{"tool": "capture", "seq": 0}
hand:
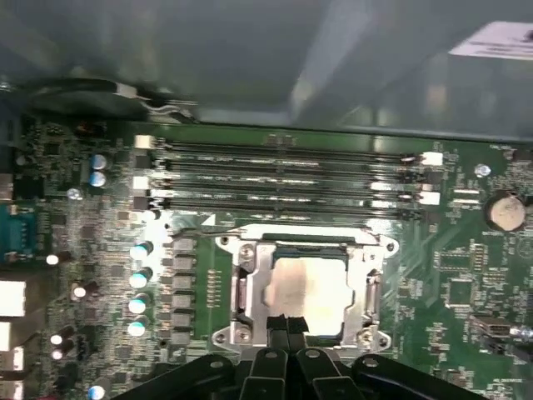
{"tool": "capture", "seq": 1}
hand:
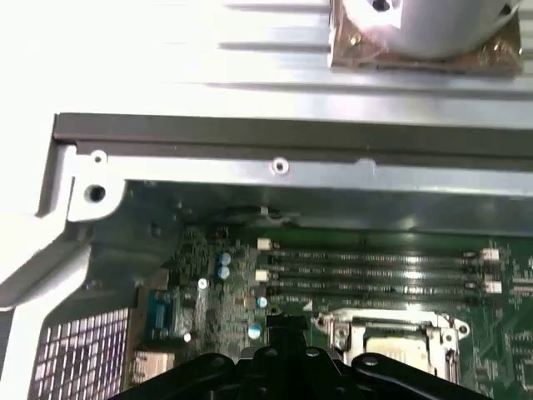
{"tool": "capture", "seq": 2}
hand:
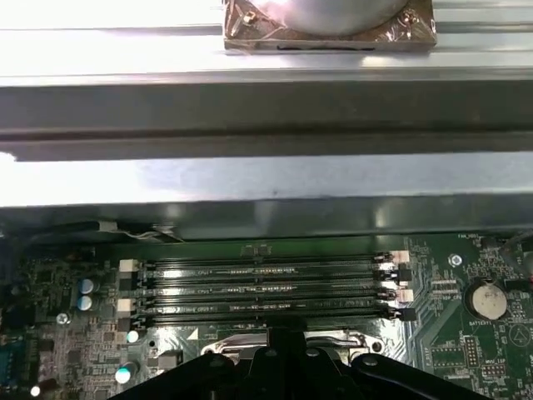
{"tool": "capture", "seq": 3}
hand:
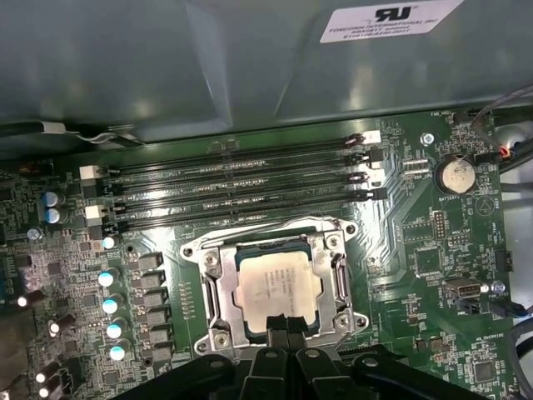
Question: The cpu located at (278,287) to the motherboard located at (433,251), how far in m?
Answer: It's about 0.097 metres.

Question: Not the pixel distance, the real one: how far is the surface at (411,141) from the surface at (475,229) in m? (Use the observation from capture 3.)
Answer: It's about 0.067 metres.

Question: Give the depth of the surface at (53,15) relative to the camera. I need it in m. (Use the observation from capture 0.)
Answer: I'd estimate 0.081 metres.

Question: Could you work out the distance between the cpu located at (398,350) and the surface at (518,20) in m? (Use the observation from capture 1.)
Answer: Around 0.295 metres.

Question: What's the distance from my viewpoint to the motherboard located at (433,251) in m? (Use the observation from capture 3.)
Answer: 0.199 metres from the camera.

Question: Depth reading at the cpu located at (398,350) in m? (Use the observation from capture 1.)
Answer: I'd estimate 0.212 metres.

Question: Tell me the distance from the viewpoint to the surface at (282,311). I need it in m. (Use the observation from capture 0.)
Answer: 0.181 metres or so.

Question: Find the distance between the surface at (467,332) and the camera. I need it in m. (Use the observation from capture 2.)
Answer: It's roughly 0.190 metres from the lens.

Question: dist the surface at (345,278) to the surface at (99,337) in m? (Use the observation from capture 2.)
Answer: About 0.145 metres, straight-line.

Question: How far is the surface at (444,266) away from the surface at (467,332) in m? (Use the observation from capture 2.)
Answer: Roughly 0.039 metres.

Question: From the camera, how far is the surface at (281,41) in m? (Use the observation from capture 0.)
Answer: Somewhere near 0.087 metres.

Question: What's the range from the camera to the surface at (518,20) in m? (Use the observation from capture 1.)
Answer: Maybe 0.283 metres.

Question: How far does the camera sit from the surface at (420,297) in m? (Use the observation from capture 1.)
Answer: 0.224 metres, roughly.

